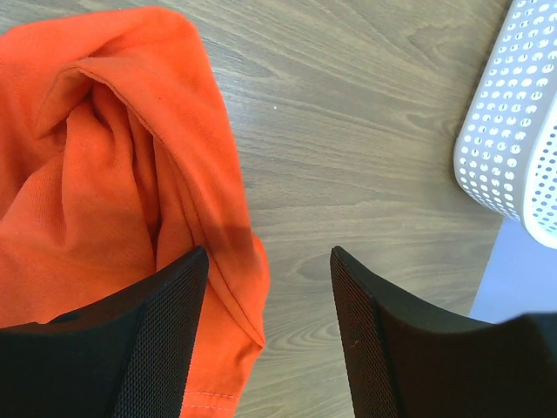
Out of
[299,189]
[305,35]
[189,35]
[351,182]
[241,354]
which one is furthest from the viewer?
[351,182]

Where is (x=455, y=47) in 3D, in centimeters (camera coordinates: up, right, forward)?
(15.5, 16.2, 31.3)

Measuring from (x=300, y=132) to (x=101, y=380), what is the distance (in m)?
0.206

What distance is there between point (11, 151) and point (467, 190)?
1.275 ft

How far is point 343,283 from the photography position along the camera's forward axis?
11.8 cm

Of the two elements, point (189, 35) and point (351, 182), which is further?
point (351, 182)

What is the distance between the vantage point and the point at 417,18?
0.899ft

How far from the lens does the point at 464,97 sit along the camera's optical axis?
34.5cm

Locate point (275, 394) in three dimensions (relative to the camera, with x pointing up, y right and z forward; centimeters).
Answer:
(-16.8, -0.5, 31.4)

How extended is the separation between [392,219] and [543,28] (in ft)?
0.687

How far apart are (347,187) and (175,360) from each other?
0.701 ft

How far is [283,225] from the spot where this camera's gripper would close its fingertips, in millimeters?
110

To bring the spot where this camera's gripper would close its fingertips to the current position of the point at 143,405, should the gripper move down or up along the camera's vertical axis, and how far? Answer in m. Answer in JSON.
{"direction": "down", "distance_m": 0.030}

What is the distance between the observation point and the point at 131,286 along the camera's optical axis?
0.099 m

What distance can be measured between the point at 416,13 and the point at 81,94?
0.856ft

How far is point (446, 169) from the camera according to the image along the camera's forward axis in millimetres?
365

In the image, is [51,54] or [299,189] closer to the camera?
[51,54]

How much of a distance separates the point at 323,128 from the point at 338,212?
7.4cm

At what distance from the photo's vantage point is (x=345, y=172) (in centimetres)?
28.0

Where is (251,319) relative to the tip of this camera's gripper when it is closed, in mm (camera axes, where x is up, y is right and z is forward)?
(-36, -9, 21)

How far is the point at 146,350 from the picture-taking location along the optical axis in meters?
0.083

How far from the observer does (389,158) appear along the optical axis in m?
0.306

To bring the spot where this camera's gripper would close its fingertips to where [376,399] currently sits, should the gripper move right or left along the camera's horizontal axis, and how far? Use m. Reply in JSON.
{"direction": "right", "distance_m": 0.028}

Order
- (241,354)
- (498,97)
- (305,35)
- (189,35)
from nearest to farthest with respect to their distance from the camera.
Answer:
(189,35) < (241,354) < (305,35) < (498,97)

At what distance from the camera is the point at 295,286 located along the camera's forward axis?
0.286 m

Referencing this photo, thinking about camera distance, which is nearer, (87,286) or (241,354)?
(87,286)

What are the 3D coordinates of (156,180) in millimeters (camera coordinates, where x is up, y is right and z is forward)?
(14, -53, 144)
